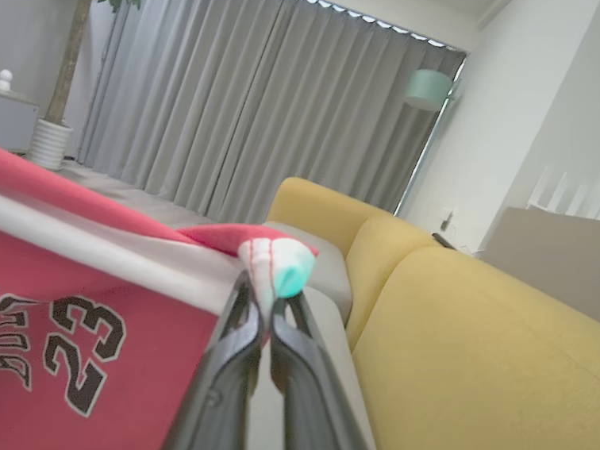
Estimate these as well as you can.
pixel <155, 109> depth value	3.42m
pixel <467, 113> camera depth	2.49m
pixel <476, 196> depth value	1.79m
